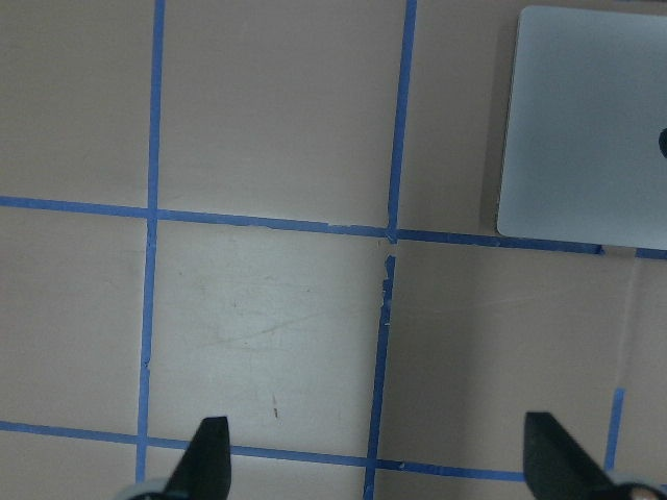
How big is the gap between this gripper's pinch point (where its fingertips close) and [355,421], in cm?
35.8

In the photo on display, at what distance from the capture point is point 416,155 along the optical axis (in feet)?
1.54

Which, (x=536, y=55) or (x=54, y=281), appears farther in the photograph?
(x=54, y=281)

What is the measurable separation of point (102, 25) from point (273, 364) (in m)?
0.37

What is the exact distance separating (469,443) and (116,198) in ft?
1.43

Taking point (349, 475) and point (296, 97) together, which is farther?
point (349, 475)

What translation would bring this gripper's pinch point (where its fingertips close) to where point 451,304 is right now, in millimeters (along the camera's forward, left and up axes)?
(322, -103, 5)

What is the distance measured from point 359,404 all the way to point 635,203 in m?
0.33

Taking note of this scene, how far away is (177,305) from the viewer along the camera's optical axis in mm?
494

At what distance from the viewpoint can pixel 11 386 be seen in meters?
0.51

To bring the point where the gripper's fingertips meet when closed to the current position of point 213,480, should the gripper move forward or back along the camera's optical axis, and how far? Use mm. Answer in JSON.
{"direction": "back", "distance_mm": 33}

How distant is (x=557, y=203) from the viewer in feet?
1.51

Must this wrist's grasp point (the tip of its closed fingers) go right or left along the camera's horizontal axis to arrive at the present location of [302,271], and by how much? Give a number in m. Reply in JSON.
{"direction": "left", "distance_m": 0.046}

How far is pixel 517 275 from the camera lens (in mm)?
477

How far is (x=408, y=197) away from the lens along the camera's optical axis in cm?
47.4

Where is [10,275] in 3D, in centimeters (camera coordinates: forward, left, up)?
(49.7, 33.6, -2.4)

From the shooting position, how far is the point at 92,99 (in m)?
0.48

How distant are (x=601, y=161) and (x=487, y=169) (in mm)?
105

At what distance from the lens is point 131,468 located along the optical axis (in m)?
0.51

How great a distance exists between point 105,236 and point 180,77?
176 mm

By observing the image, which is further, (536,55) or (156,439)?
(156,439)

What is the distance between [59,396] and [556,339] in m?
0.52

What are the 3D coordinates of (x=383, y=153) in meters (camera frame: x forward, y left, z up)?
(0.471, -0.046, 0.096)

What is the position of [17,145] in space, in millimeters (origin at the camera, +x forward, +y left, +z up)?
(484, 321, 107)

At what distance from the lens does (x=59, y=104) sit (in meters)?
0.48
